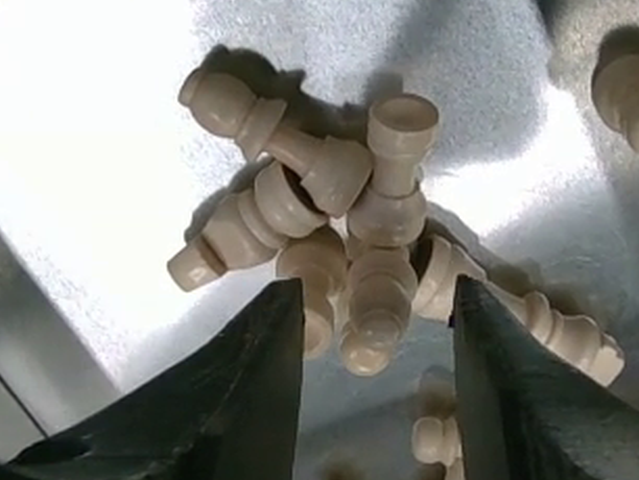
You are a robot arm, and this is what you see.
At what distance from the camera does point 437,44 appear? 16.9 centimeters, roughly.
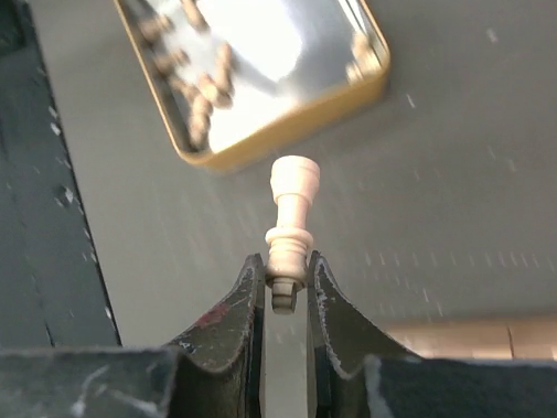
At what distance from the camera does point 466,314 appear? 34.4 centimeters, roughly.
